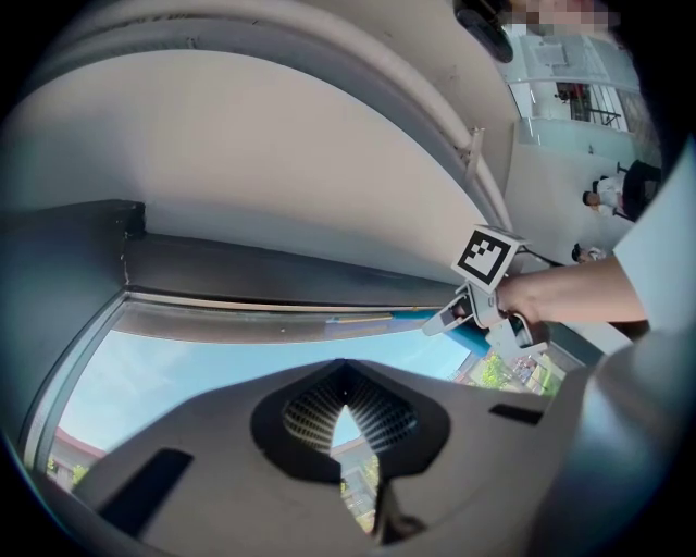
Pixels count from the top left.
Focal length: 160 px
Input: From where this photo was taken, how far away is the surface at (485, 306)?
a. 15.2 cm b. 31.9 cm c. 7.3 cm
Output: a
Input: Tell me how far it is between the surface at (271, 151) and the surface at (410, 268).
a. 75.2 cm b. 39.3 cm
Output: b
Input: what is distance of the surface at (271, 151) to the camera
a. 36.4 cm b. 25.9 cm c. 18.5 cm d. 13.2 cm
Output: c
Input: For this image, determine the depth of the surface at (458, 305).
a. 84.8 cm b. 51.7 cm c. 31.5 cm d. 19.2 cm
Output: d
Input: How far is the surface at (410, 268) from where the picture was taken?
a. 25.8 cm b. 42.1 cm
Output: b
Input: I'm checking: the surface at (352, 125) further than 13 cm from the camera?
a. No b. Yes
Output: b
